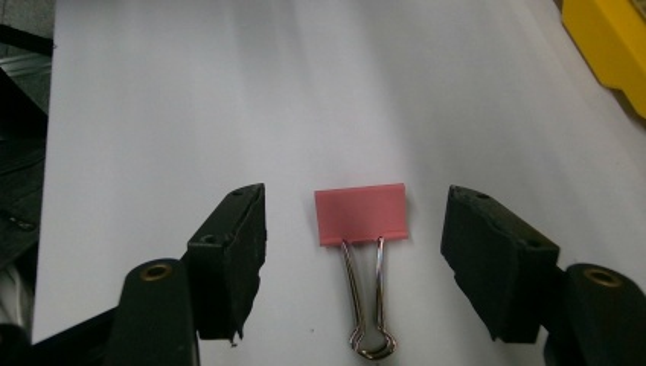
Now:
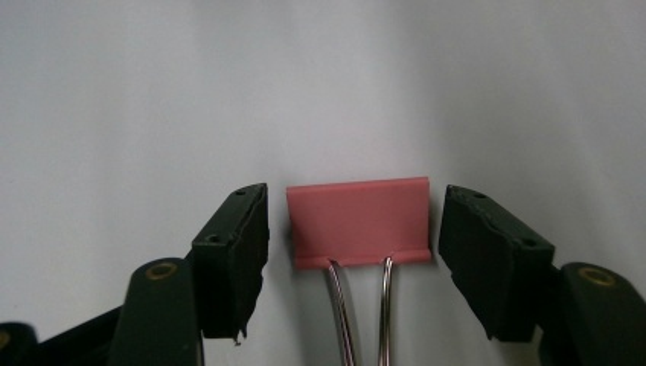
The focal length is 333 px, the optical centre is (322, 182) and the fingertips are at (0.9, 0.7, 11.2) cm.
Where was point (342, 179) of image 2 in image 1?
[348, 185]
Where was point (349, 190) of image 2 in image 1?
[354, 191]
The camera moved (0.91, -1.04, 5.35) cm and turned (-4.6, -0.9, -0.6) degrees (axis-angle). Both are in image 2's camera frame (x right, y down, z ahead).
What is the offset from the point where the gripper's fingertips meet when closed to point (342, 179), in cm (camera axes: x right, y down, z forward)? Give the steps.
In image 1: (348, 185)
Lens distortion: small
Without the rotation = (348, 185) rotated by (4.6, 0.9, 0.6) degrees = (353, 159)
Shift in y = 159 - 179 = -20 px
Pixels from centre = 159 - 182 = -23 px
Depth = (focal length * move down - pixels from centre * move ahead) / shift = (333 * (-1.04) - (-23) * 5.35) / (-20) = (-346.32 - (-123.05)) / (-20) = -223.27 / (-20) = 11.2 cm
Right of the camera = (x - centre x) * depth / focal length = (342 - 322) * 11.2 / 333 = 0.7 cm
Down from the camera = (y - centre y) * depth / focal length = (179 - 182) * 11.2 / 333 = -0.1 cm
From the fingertips = (right, down, depth) - fingertips = (0.7, -0.1, 11.2) - (0.9, 0.7, 11.2) = (-0.2, -0.8, 0.0) cm
Between the fingers? yes
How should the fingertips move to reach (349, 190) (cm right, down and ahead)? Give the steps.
In image 1: (354, 191)
Lens distortion: small
Without the rotation = (354, 191) rotated by (4.6, 0.9, 0.6) degrees = (359, 165)
Shift in y = 165 - 190 = -25 px
Pixels from centre = 165 - 182 = -17 px
Depth = (focal length * move down - pixels from centre * move ahead) / shift = (333 * (-1.04) - (-17) * 5.35) / (-25) = (-346.32 - (-90.95)) / (-25) = -255.37 / (-25) = 10.2 cm
Right of the camera = (x - centre x) * depth / focal length = (349 - 322) * 10.2 / 333 = 0.8 cm
Down from the camera = (y - centre y) * depth / focal length = (190 - 182) * 10.2 / 333 = 0.2 cm
From the fingertips = (right, down, depth) - fingertips = (0.8, 0.2, 10.2) - (0.9, 0.7, 11.2) = (-0.1, -0.5, -1.0) cm
Between the fingers? yes
